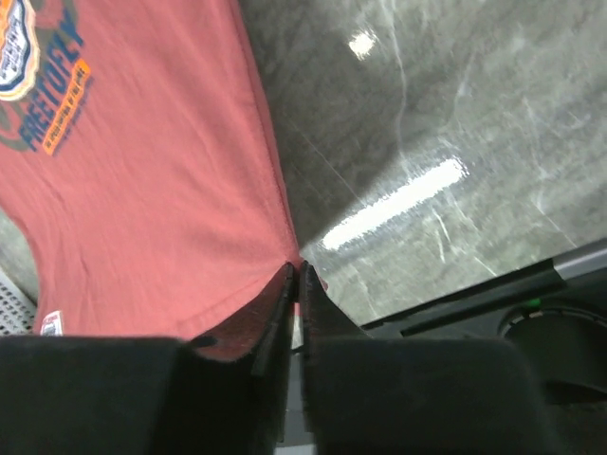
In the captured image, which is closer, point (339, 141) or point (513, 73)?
point (513, 73)

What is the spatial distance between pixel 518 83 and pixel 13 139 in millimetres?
476

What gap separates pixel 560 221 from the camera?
8.08 inches

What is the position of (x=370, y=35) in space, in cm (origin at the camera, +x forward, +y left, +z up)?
(20.1, -3.2, 10.3)

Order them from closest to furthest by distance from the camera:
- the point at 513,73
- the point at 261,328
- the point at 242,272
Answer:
the point at 261,328 < the point at 513,73 < the point at 242,272

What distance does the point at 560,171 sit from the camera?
0.634ft

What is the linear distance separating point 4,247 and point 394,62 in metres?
0.640

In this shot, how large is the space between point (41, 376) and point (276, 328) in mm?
58

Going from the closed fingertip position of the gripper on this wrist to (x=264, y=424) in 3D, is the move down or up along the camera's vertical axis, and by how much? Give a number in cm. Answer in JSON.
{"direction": "down", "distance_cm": 1.7}

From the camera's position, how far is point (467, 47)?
18.5cm

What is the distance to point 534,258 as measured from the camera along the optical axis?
22.1 cm

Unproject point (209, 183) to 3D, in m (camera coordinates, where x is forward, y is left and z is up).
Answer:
(0.283, 0.077, 0.032)

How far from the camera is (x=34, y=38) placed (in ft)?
1.016

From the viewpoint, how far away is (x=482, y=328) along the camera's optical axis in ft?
0.821

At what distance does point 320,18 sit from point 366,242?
0.146 m

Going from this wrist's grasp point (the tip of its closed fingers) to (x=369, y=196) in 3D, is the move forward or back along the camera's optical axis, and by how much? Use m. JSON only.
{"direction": "forward", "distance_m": 0.100}

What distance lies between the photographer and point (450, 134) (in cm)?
20.8

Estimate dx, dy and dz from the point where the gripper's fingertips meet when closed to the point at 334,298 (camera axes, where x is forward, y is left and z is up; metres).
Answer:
(0.160, -0.025, -0.042)

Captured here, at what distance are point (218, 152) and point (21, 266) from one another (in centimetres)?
50.3

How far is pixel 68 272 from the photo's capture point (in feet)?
1.508

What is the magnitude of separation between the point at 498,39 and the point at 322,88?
0.097m

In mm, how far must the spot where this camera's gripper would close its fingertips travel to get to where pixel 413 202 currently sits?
118

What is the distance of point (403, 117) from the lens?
21.5cm

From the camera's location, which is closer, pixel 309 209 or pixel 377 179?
pixel 377 179

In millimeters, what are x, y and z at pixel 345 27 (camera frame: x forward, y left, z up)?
(204, -19, 110)

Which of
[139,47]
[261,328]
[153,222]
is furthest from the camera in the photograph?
[153,222]

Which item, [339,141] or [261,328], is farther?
[339,141]
